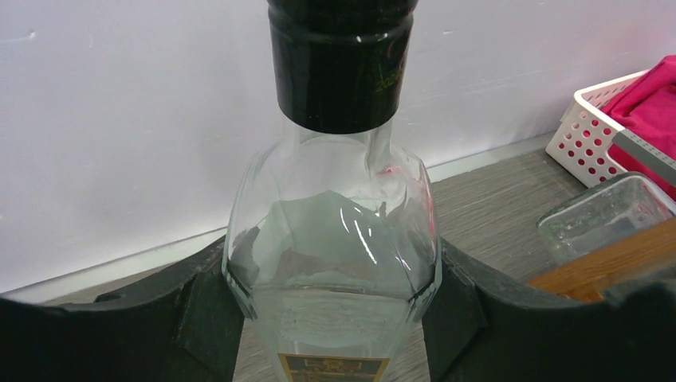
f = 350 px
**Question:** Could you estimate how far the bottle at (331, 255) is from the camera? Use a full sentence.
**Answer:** In this image, the depth of the bottle at (331, 255) is roughly 0.090 metres.

